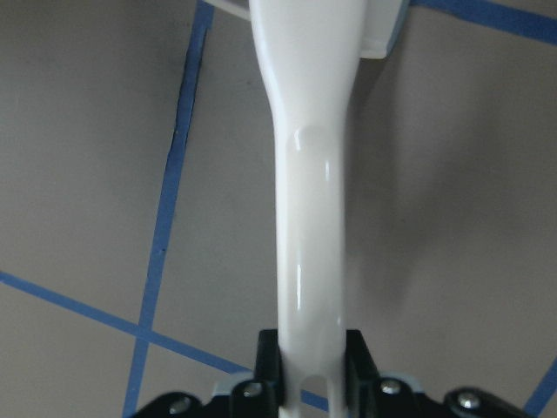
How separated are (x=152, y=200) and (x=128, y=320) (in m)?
0.092

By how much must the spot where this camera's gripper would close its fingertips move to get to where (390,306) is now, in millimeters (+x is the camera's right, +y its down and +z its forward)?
(50, -3, 69)

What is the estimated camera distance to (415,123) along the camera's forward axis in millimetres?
194

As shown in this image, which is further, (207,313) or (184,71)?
(207,313)

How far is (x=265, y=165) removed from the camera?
0.218 meters

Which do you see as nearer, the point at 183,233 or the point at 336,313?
the point at 336,313

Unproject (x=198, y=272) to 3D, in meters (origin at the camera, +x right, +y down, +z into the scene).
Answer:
(-0.053, 0.041, 0.250)

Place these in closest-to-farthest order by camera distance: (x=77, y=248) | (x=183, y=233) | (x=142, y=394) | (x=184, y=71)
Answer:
(x=184, y=71) < (x=183, y=233) < (x=77, y=248) < (x=142, y=394)

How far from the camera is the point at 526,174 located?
190 mm

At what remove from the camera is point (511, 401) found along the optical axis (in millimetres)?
230

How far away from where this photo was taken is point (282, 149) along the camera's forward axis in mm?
138

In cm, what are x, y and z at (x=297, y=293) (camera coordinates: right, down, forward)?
(0.5, 2.9, 13.6)

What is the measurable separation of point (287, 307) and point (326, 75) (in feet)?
0.261

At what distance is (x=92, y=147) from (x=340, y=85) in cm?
16.8

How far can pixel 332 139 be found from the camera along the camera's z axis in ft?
0.444

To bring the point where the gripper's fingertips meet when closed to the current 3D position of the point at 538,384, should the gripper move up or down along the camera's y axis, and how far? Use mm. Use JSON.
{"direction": "down", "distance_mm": 40}

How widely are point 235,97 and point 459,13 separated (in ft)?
0.366

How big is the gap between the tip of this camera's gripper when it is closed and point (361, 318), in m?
0.083

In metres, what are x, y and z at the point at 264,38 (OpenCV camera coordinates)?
(-0.007, -0.057, 0.136)

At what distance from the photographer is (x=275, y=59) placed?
0.135m

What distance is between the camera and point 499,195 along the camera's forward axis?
196mm

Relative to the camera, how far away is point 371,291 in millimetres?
228

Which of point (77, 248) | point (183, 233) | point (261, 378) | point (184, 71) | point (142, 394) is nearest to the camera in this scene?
point (261, 378)

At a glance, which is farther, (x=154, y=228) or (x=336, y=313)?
(x=154, y=228)

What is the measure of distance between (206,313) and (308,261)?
144 millimetres

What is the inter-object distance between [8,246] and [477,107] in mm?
303

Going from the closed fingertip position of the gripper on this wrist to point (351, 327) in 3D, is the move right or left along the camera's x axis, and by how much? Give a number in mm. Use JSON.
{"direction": "right", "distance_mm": 29}
